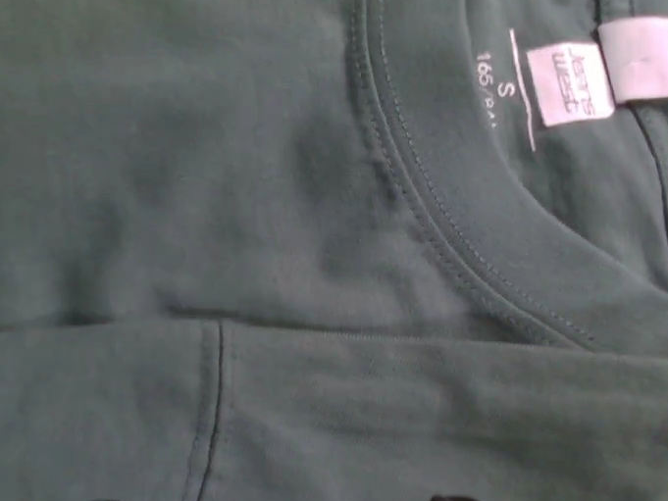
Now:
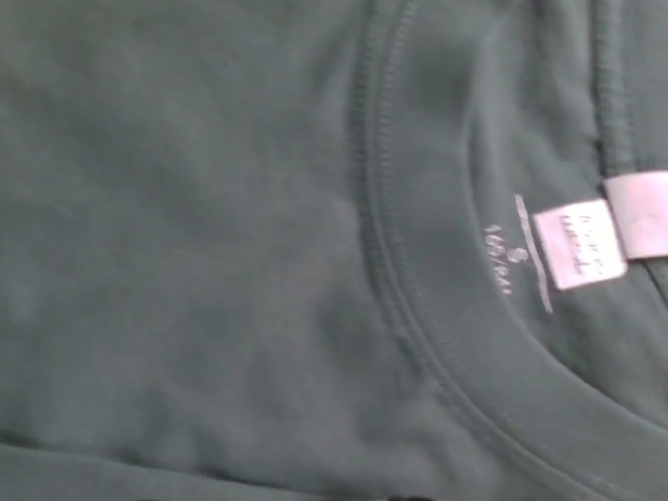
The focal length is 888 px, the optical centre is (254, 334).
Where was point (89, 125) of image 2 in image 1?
out of view
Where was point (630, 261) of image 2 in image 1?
[618, 104]
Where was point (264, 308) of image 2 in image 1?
[239, 120]
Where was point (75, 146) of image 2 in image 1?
out of view
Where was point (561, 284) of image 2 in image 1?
[548, 121]
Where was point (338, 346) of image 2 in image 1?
[314, 167]
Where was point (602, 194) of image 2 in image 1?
[596, 39]
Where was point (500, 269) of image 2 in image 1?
[488, 100]
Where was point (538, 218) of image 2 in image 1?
[529, 54]
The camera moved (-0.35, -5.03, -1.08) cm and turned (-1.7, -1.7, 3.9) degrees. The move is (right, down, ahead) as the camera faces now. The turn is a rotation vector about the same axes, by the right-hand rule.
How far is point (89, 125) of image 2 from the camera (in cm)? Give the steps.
Same point in image 1: out of view, so can't triangulate
Depth by eye: about 21.4 cm
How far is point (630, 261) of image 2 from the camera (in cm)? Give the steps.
Same point in image 1: (618, 104)
Lens distortion: small
Without the rotation = (618, 104) rotated by (1.7, 1.7, -3.9) degrees = (635, 47)
Disparity in y = 47 - 261 = -214 px
Pixels from centre = 47 - 334 = -287 px
Depth = (focal length * move down - pixels from centre * move ahead) / disparity = (888 * (-5.03) - (-287) * (-1.08)) / (-214) = (-4466.64 - 309.96) / (-214) = -4776.6 / (-214) = 22.3 cm
